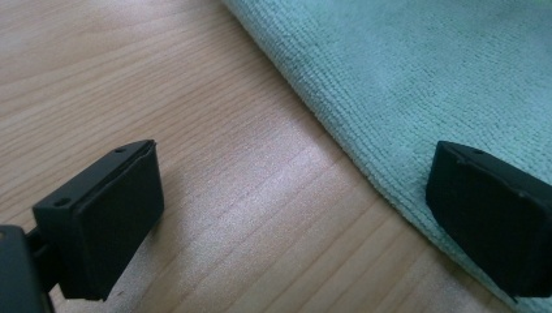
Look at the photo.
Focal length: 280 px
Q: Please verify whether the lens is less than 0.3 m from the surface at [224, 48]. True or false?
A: true
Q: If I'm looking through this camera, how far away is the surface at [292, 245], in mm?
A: It's roughly 92 mm from the lens.
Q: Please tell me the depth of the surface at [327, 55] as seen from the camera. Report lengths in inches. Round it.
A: Roughly 4 in from the viewpoint.
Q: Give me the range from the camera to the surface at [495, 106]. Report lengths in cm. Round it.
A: Its depth is about 11 cm.
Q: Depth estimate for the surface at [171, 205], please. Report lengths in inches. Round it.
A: The depth is 4 in.
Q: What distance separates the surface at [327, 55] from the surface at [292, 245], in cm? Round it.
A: They're about 7 cm apart.
